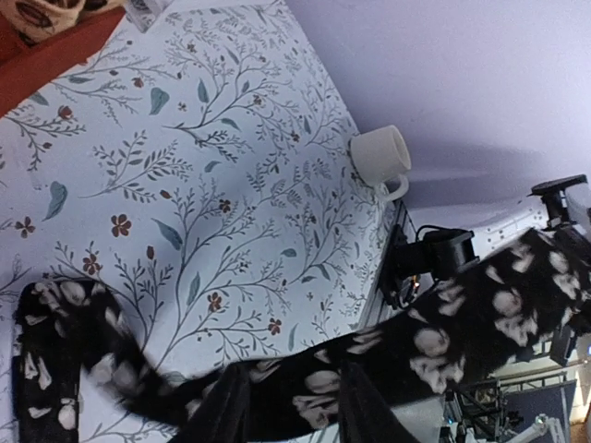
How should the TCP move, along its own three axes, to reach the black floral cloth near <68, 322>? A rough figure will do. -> left 12 centimeters, down 2 centimeters, forward 3 centimeters
